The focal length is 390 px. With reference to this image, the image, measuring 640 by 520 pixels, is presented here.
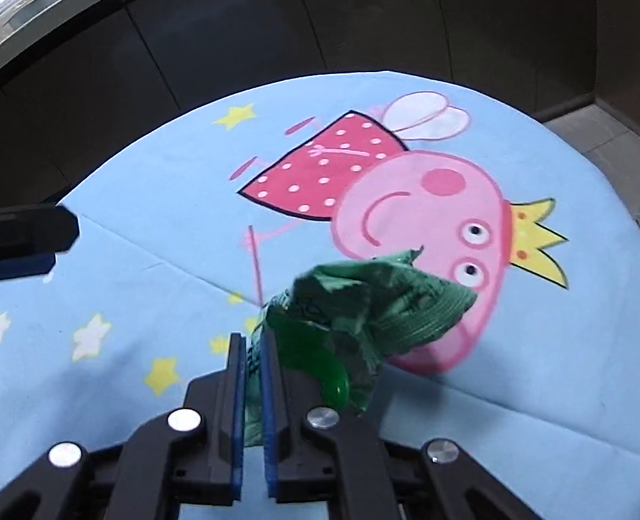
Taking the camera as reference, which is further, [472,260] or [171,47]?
[171,47]

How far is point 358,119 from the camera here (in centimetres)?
31.2

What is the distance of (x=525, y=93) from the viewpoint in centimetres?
100.7

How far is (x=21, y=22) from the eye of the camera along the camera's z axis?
785 millimetres

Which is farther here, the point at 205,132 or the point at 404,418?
the point at 205,132

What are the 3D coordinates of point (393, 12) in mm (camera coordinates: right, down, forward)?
(192, -557, 744)

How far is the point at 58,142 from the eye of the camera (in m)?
0.706

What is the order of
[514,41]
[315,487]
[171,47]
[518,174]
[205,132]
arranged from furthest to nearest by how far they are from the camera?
[514,41] → [171,47] → [205,132] → [518,174] → [315,487]

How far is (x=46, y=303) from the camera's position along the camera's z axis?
0.266m

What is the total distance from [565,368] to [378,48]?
0.846m

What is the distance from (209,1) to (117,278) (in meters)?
0.643

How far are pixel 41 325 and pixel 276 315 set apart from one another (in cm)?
24.0

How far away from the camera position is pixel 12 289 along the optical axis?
0.293 metres

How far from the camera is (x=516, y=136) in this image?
0.817ft

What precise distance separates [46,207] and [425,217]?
7.72 inches

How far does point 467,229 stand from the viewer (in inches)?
8.30

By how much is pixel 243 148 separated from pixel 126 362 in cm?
21.3

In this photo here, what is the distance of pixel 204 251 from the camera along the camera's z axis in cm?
25.8

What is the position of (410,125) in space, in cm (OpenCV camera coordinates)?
(7.4, -10.5, 28.9)

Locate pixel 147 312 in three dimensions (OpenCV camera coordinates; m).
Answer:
(-0.112, 0.035, 0.233)

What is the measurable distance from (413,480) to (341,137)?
27.3 cm

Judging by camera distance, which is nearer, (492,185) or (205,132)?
(492,185)

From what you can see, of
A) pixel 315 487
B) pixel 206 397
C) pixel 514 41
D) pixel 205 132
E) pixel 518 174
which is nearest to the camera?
pixel 315 487
